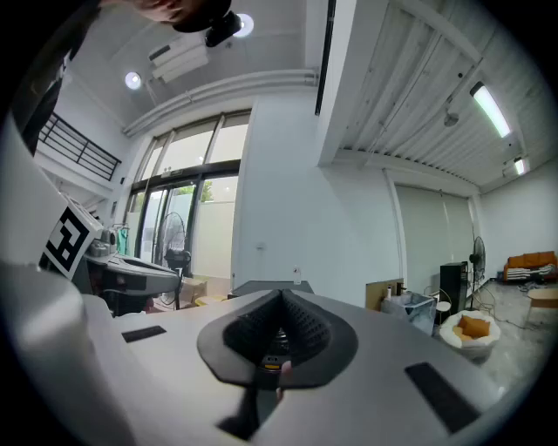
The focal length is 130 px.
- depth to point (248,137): 2.140 meters.
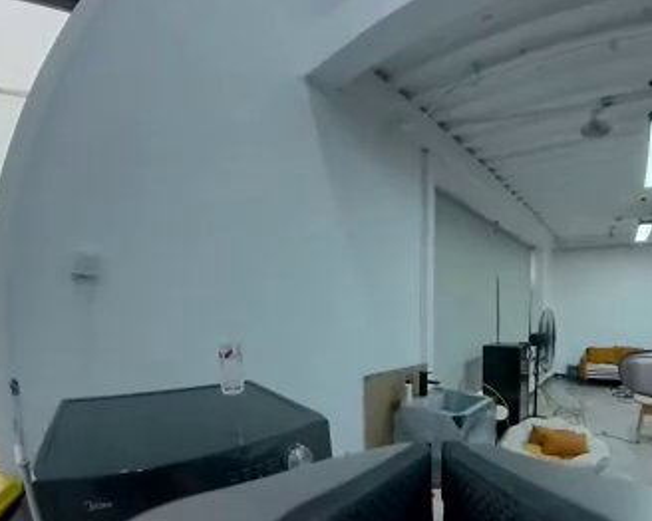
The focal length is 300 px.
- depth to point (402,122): 2.130 meters.
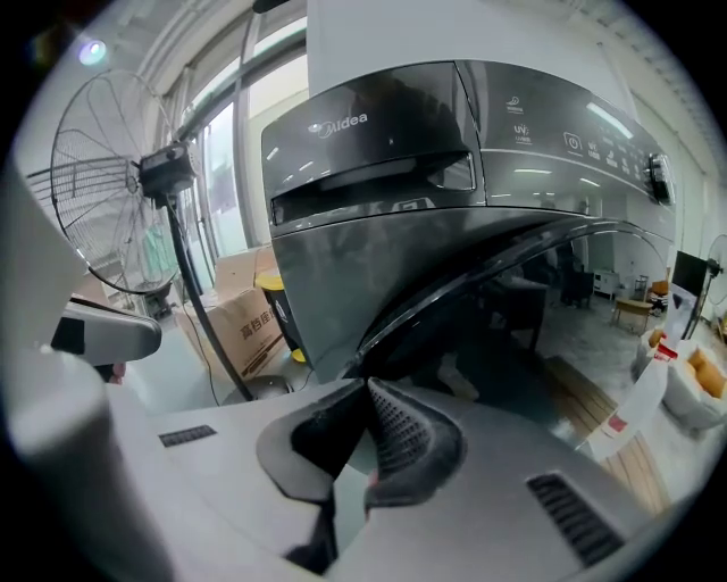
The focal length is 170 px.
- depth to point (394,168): 0.114 meters.
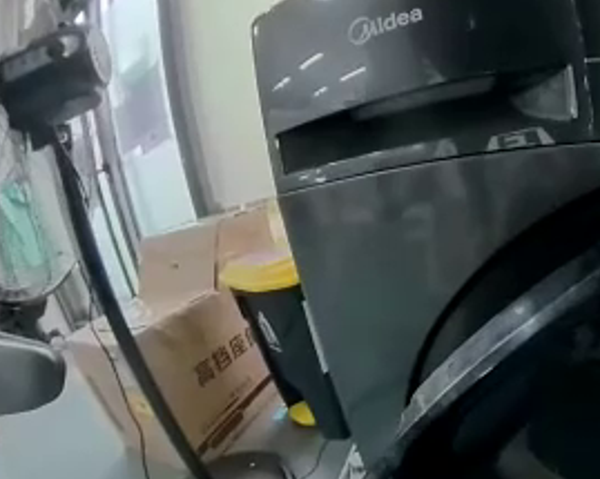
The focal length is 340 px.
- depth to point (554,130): 0.138 meters.
